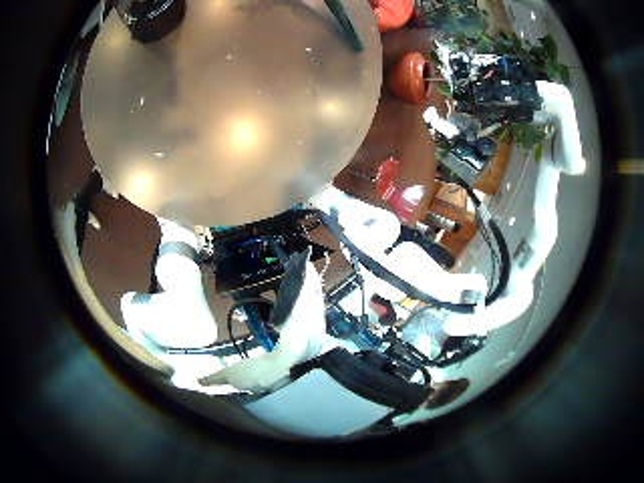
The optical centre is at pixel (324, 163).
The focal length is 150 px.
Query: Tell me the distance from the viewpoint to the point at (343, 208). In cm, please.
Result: 43.7 cm
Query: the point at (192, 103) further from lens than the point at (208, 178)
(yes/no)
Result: No
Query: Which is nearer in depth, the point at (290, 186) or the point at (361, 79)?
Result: The point at (290, 186)
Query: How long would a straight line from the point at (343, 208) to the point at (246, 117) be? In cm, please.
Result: 34.8 cm
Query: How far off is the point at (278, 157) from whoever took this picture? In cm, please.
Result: 36.4 cm
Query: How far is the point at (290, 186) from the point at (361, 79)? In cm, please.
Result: 41.7 cm
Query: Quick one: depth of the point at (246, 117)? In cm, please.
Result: 29.1 cm
